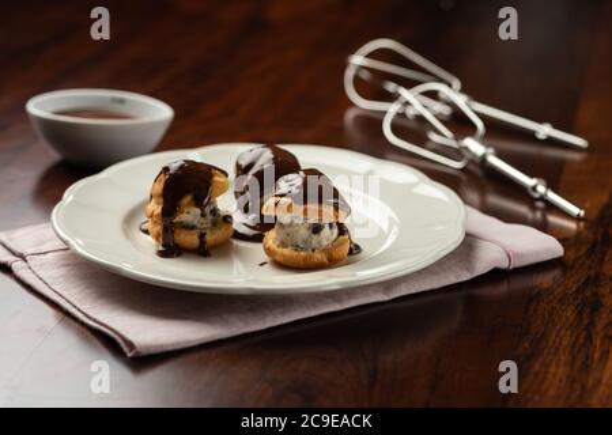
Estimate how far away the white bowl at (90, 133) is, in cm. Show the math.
Edge pixels: (26, 112), (174, 112)
Actual size: about 11.2 cm
Size in the image = 174 - 26 = 148 px
Focal length: about 1390 px
Distance from the camera = focal length * actual size / size in the image = 1390 * 11.2 / 148 = 105.2 cm
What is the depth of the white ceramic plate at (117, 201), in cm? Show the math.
Edge pixels: (51, 217), (467, 217)
Actual size: about 26.6 cm
Size in the image = 467 - 51 = 416 px
Distance from the camera = focal length * actual size / size in the image = 1390 * 26.6 / 416 = 88.9 cm
